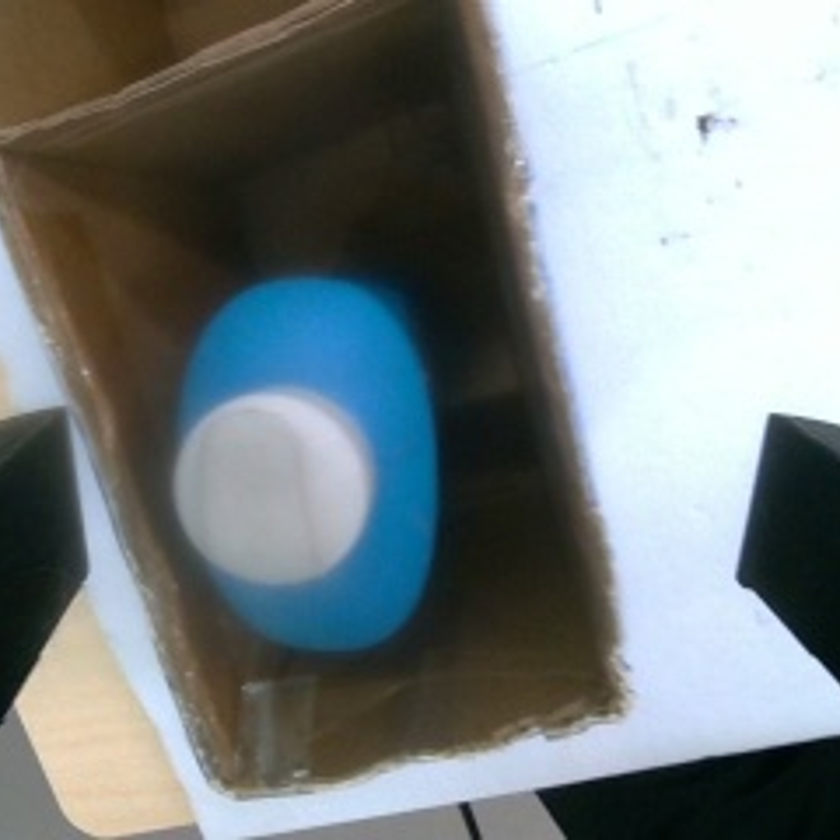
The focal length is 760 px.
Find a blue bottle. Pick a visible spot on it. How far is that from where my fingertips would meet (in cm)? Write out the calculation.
Where the fingertips would meet: pixel (401, 470), depth ≈ 11.4 cm
Blue bottle: pixel (306, 460), depth ≈ 12.0 cm
Forward = object depth - fingertip depth = 12.0 - 11.4 = 0.6 cm
Right of the fingertips ≈ -1.4 cm
Down from the fingertips ≈ -0.1 cm
Total distance = √(forward² + right² + down²) = √(0.6² + (-1.4)² + (-0.1)²) = 1.5 cm
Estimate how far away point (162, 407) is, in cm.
19.0
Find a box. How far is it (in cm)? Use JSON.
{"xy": [169, 201], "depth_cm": 23.2}
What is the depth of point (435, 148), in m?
0.285
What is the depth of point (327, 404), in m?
0.129
